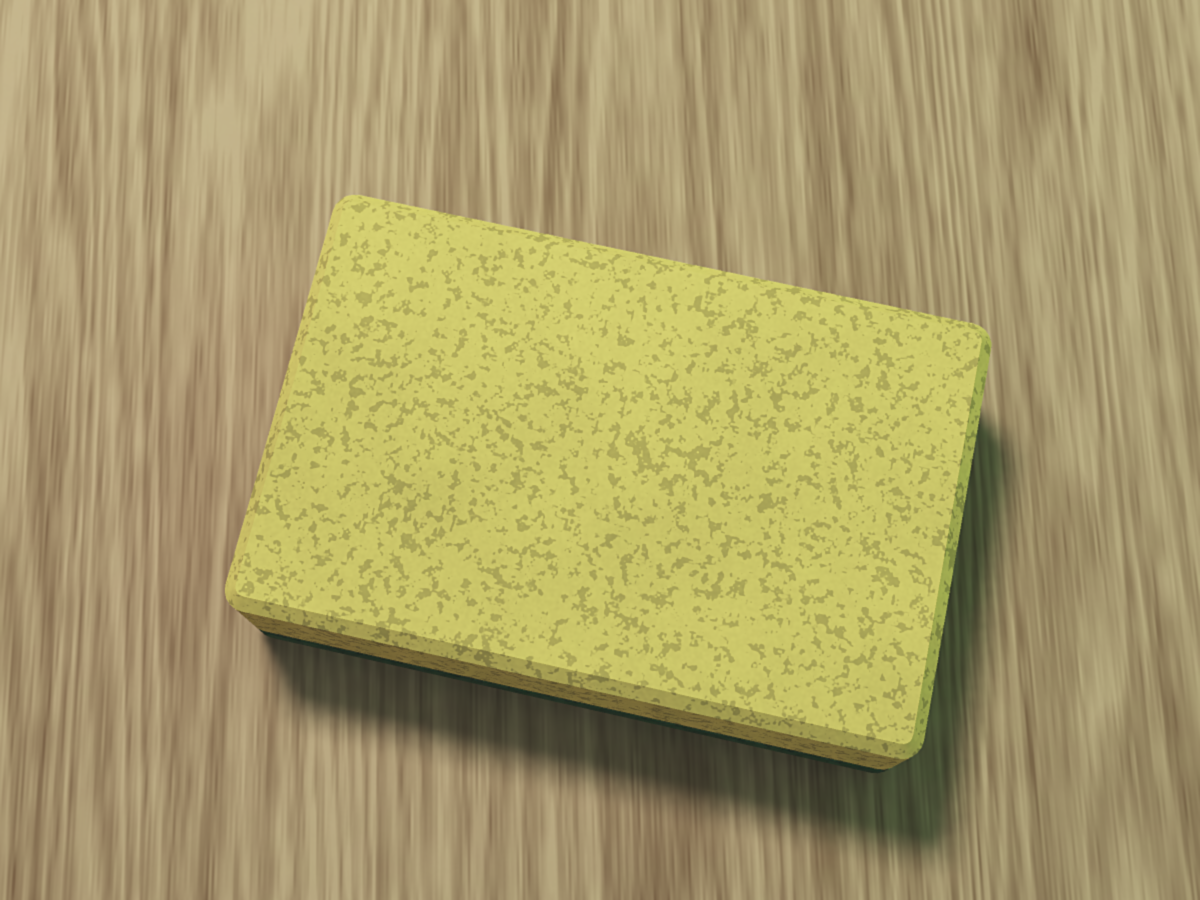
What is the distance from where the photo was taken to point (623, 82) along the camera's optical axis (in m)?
0.31

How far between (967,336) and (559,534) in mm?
71

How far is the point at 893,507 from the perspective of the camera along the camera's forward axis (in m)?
0.26

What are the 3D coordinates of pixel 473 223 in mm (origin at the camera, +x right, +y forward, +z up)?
(-20, 274, 36)

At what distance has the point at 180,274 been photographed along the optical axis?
30.0cm

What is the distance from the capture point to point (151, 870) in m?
0.27

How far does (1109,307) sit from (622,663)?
112mm

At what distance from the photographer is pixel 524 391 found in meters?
0.27

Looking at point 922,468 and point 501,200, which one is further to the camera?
point 501,200

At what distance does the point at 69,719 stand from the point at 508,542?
81mm

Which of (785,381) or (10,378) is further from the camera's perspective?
(10,378)

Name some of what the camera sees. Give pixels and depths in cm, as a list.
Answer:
- sponge (617, 483): 26.2 cm

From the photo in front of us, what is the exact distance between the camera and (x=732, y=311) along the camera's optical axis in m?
0.27

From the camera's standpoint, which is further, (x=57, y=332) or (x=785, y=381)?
(x=57, y=332)

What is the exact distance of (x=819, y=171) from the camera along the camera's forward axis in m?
0.31

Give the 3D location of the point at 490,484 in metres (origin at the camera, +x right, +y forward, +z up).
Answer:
(-0.017, 0.262, -0.005)

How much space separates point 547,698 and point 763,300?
0.239 ft

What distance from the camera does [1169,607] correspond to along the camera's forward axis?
285mm
